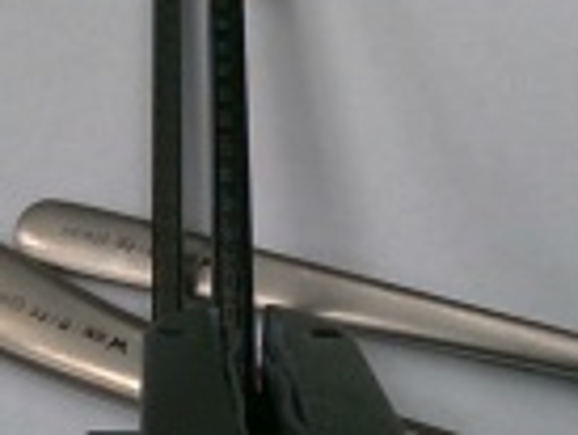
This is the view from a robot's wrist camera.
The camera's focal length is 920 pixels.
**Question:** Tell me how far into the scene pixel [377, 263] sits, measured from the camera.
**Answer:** 15.6 centimeters

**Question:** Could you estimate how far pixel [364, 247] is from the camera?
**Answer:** 15.7 centimeters

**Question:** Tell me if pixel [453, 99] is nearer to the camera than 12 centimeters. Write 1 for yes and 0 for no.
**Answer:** 0

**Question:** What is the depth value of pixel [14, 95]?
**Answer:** 17.5 centimeters

